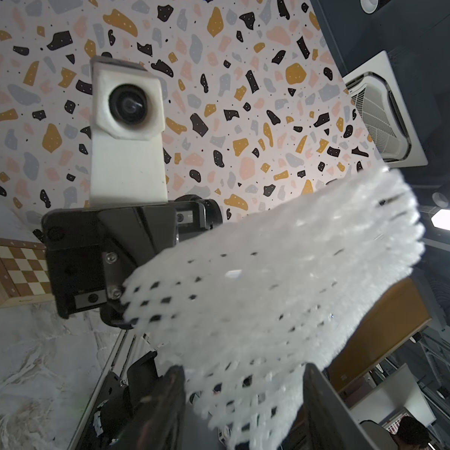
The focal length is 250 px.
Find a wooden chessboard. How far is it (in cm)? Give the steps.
Location: (11, 263)
Endpoints: (2, 238), (14, 305)
Size in pixels = sqrt((14 - 2)**2 + (305 - 238)**2) = 68 px
True size ~ 12.6 cm
Distance = focal length * true size / size in pixels = 250 * 12.6 / 68 = 46.3 cm
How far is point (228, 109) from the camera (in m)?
0.707
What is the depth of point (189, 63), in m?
0.661
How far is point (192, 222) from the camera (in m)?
0.195
